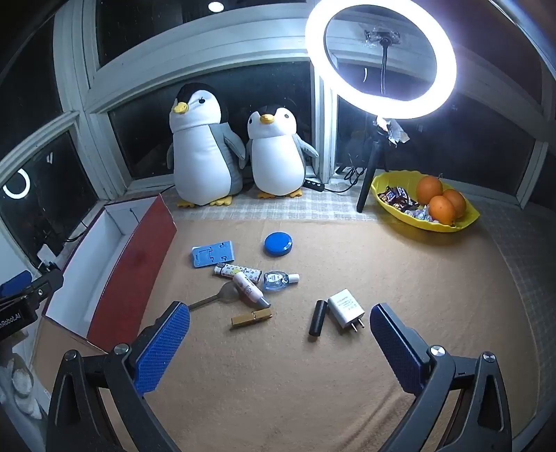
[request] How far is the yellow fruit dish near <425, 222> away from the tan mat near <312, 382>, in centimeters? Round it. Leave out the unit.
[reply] 34
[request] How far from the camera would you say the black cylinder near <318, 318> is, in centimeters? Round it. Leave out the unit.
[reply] 28
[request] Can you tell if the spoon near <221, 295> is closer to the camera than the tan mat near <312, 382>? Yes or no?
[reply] No.
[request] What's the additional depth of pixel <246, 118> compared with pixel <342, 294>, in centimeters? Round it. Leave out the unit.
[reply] 18
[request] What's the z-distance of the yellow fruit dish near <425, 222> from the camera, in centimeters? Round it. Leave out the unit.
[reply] 34
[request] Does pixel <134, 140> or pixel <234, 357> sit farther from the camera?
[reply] pixel <134, 140>
